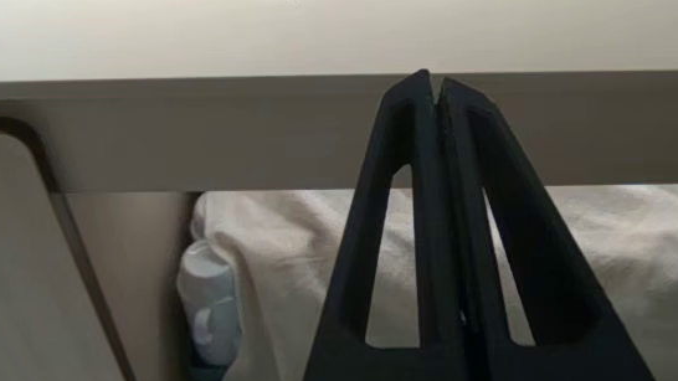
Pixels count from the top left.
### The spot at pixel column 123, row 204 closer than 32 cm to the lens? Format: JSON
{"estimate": false}

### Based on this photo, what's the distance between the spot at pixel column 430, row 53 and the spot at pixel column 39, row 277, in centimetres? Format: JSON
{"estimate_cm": 34.3}

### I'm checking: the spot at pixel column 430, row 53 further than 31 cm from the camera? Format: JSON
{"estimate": true}

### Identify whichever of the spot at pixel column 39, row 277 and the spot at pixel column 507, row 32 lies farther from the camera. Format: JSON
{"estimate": "spot at pixel column 39, row 277"}

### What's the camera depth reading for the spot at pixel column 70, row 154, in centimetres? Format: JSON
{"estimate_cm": 55.1}

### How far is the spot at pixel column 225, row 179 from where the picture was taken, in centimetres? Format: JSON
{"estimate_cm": 56.0}

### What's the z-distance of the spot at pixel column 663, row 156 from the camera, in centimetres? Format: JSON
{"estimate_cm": 52.6}

